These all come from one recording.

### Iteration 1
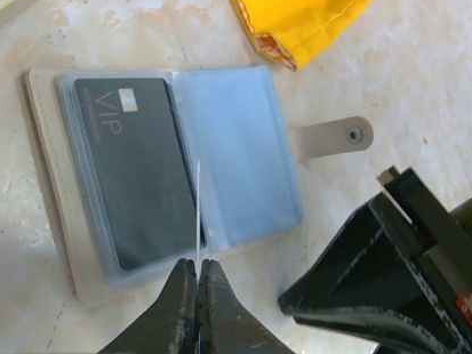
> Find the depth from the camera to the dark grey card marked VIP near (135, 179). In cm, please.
From the viewpoint of this photo, the dark grey card marked VIP near (135, 179) is 22.5cm away.

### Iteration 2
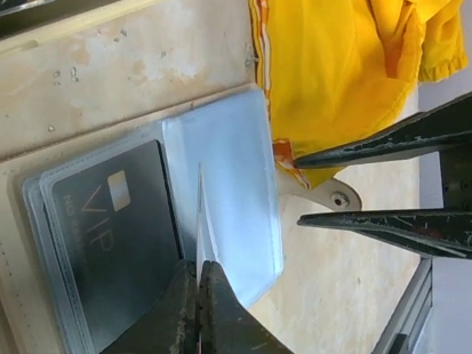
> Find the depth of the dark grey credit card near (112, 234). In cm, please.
The camera is separated from the dark grey credit card near (112, 234) by 14.5cm.
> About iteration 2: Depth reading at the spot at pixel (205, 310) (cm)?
The depth of the spot at pixel (205, 310) is 10.2cm.
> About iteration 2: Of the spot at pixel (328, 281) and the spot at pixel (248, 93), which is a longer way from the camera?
Of the spot at pixel (328, 281) and the spot at pixel (248, 93), the one farther from the camera is the spot at pixel (328, 281).
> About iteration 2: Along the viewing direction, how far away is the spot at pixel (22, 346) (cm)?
The spot at pixel (22, 346) appears at a camera distance of 12.6cm.
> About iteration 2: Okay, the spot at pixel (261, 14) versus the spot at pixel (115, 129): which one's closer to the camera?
Of the spot at pixel (261, 14) and the spot at pixel (115, 129), the lower depth value goes to the spot at pixel (115, 129).
